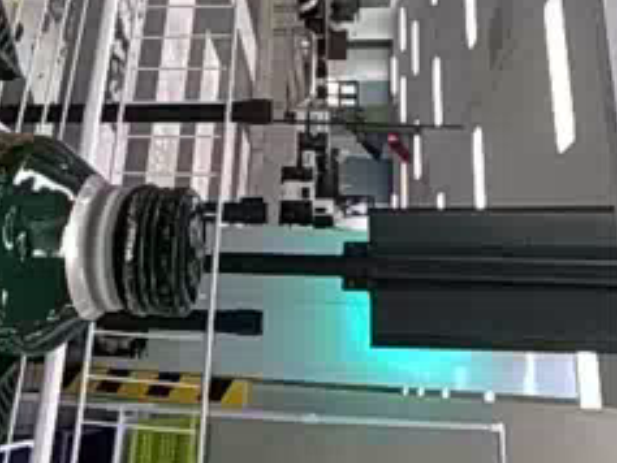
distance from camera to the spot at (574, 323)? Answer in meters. 1.330 m
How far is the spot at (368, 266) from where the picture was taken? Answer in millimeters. 1259 mm
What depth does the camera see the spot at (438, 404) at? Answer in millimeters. 1930 mm
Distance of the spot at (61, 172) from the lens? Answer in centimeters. 15.6 cm
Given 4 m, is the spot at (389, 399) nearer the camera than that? yes
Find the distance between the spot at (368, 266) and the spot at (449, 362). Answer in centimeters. 90.3 cm
